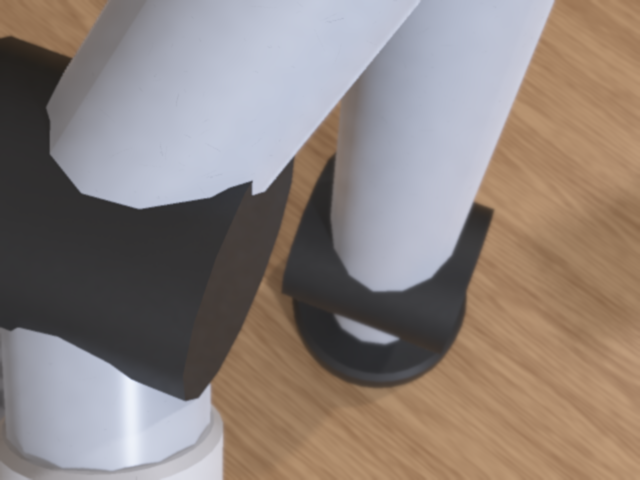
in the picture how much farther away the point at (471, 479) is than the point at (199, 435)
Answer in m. 0.313
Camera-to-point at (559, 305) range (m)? 0.667
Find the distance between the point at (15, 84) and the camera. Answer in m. 0.280
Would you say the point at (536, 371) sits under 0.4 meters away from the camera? Nope.
